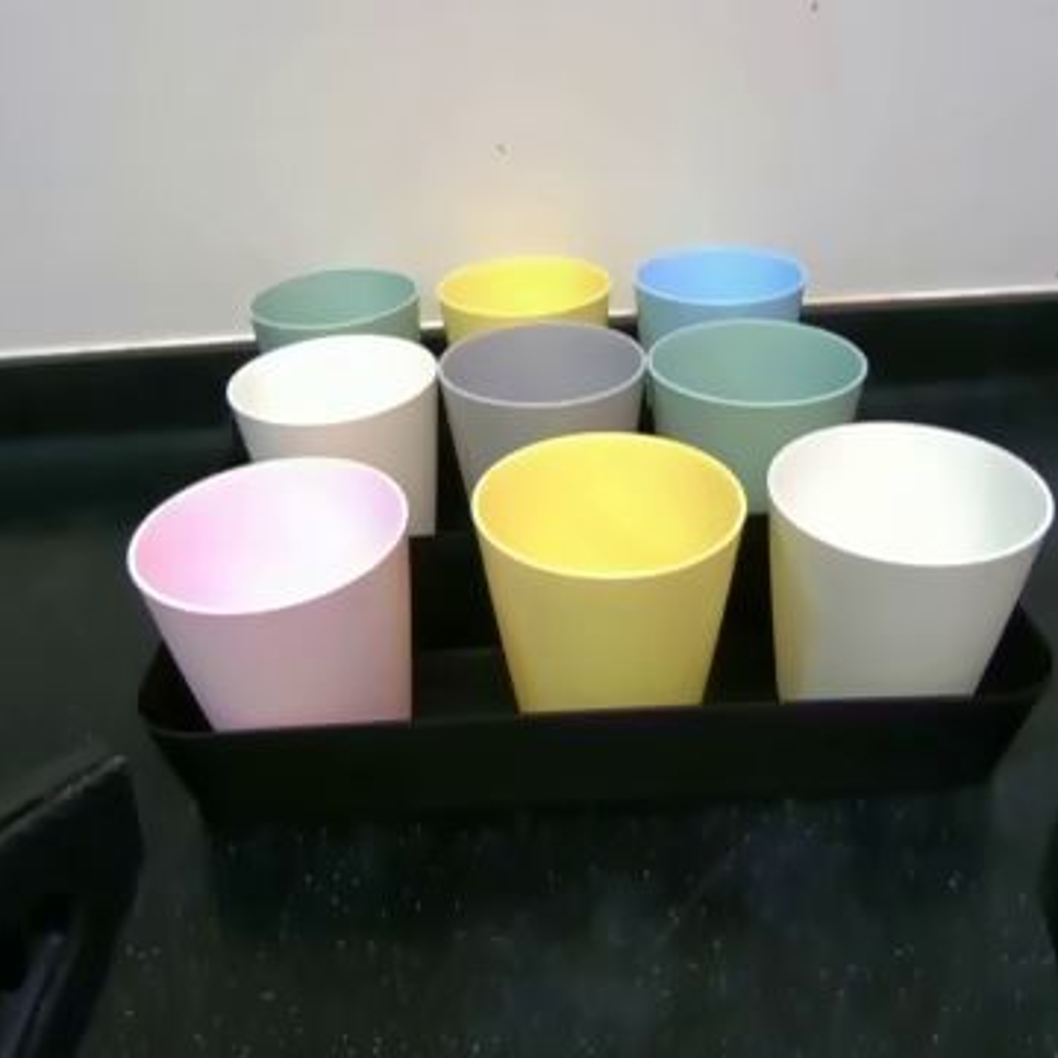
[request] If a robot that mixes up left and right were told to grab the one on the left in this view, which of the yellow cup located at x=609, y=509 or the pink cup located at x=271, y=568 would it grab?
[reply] the yellow cup
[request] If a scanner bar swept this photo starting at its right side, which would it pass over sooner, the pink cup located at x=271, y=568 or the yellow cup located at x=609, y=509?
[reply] the yellow cup
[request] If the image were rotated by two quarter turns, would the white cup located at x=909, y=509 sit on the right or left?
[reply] left
